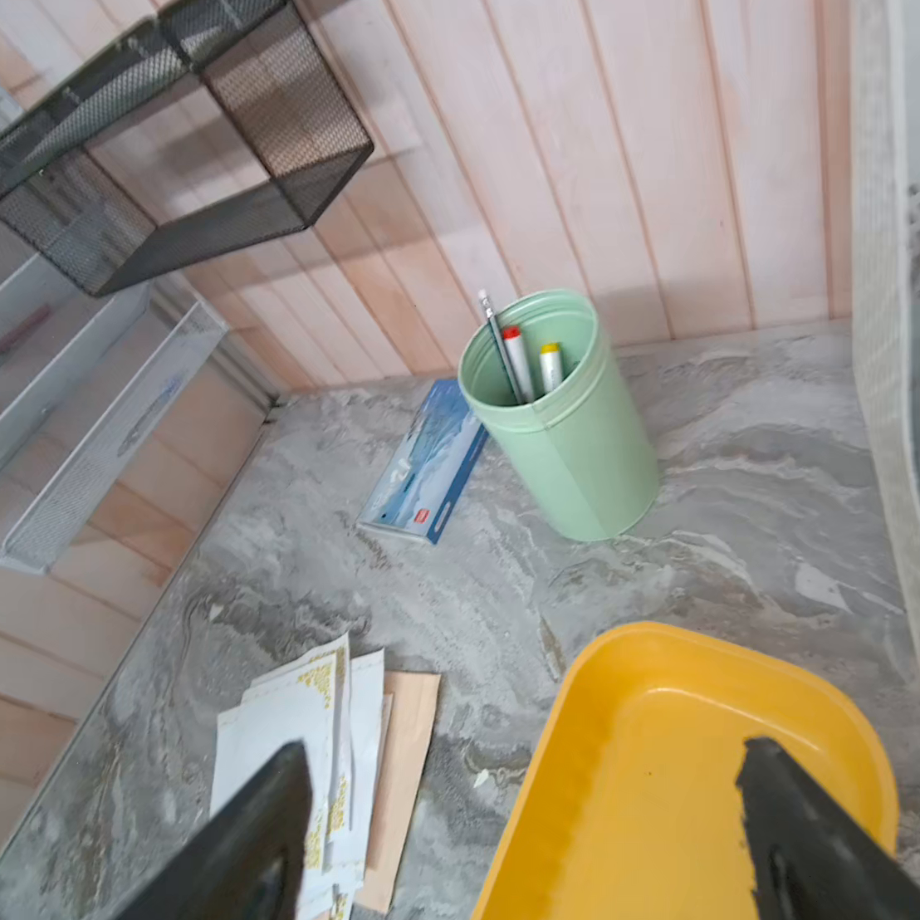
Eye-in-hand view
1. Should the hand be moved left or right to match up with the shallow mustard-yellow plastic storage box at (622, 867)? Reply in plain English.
Horizontally, the shallow mustard-yellow plastic storage box at (622, 867) is offset from the gripper to the right.
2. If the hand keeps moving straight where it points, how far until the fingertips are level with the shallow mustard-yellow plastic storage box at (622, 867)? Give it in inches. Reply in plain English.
The axial distance from the jaws to the shallow mustard-yellow plastic storage box at (622, 867) is 4.8in.
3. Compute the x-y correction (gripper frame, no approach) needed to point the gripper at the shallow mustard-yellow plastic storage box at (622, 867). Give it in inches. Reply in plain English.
The alignment correction needed for the shallow mustard-yellow plastic storage box at (622, 867) in gripper coordinates is 1.9in to the right and 9.6in down.
